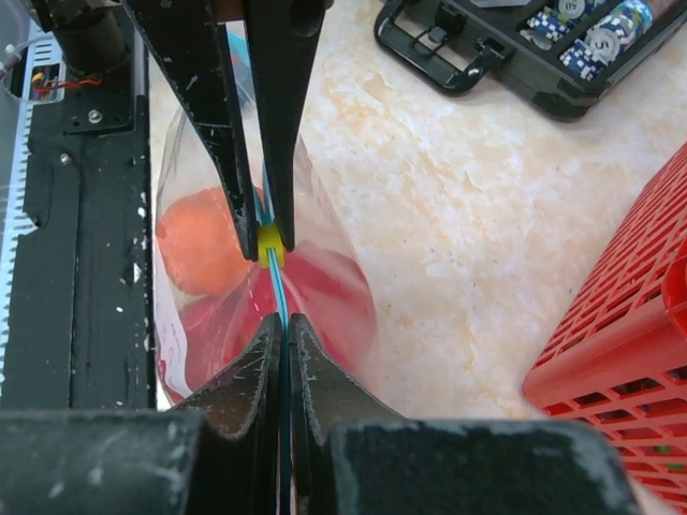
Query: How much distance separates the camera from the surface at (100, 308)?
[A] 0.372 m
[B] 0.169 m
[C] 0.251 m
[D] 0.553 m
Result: [A]
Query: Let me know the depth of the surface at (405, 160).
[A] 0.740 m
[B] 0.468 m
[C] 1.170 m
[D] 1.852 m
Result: [B]
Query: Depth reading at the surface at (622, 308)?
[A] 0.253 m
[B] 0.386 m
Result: [A]
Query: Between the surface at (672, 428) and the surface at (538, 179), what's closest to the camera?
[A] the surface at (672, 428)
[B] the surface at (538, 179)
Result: [A]
